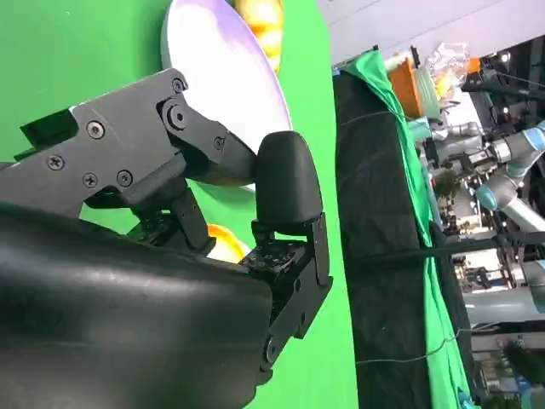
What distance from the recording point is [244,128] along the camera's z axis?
32.9 centimetres

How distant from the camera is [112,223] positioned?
19.4 cm

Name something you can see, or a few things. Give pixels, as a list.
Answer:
- plate (223, 89)

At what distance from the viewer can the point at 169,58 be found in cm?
22.8

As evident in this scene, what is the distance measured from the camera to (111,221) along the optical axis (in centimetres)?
19.4
